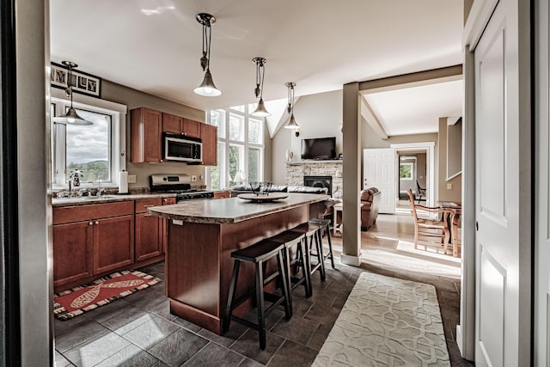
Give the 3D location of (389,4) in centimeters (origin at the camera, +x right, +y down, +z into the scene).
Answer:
(83, -130, 186)

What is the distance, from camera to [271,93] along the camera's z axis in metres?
3.89

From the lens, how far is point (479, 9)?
1.34 metres

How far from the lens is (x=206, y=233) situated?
1891 millimetres

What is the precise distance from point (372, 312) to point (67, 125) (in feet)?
12.7

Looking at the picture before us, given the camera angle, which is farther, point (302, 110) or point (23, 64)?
point (302, 110)

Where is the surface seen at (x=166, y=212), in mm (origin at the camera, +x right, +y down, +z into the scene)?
(-756, 203, 1774)

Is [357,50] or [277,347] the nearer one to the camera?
[277,347]

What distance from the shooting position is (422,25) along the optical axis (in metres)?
2.11

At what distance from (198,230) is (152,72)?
7.48 feet

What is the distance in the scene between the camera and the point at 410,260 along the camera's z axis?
347cm

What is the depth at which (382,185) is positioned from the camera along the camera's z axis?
7961 millimetres

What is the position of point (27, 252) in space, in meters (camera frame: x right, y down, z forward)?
(-0.42, 0.12, 0.43)

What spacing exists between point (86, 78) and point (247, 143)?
5.34 m

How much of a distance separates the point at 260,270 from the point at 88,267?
2084mm

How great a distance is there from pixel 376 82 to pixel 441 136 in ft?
12.4

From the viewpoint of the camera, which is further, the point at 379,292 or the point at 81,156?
the point at 81,156

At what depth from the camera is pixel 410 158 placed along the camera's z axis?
12914 mm

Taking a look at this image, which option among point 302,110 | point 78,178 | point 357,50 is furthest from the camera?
point 302,110

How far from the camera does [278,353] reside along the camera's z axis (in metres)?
1.67

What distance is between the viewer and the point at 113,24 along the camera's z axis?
6.92ft

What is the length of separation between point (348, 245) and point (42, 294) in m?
3.29

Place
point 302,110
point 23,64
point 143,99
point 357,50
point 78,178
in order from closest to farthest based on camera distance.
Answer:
point 23,64 → point 357,50 → point 78,178 → point 143,99 → point 302,110
